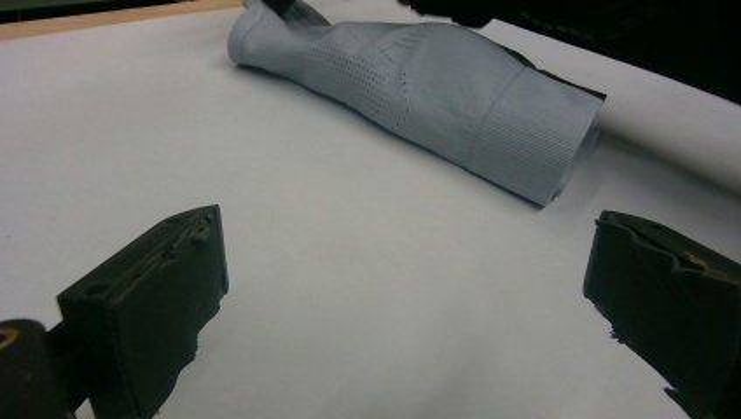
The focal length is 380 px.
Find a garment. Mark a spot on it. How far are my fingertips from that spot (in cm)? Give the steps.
Where the fingertips would meet: at (402, 234), depth ~ 11.4 cm
Garment: at (430, 81), depth ~ 25.4 cm
Forward = object depth - fingertip depth = 25.4 - 11.4 = 14.0 cm
Right of the fingertips ~ 3.1 cm
Down from the fingertips ~ -9.4 cm
Total distance = sqrt(forward**2 + right**2 + down**2) = sqrt(14.0**2 + 3.1**2 + (-9.4)**2) = 17.1 cm
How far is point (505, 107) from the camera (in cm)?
23.8
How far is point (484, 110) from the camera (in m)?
0.240
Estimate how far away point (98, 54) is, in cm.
30.4
